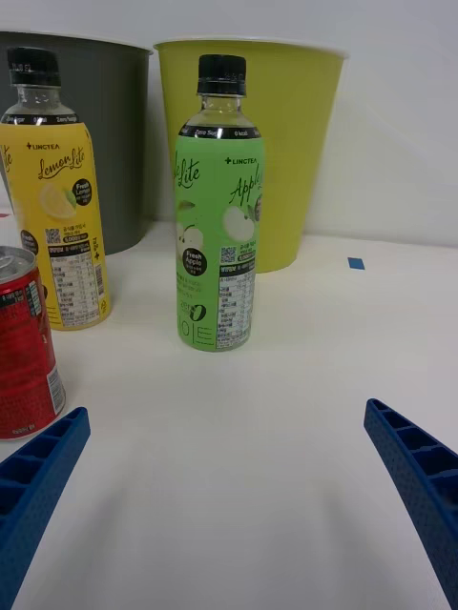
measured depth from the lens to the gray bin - 0.384 m.
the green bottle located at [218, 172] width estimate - 0.059 m.
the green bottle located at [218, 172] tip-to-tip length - 0.204 m.
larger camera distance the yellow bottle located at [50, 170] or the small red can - The yellow bottle.
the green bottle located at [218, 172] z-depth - 0.235 m.
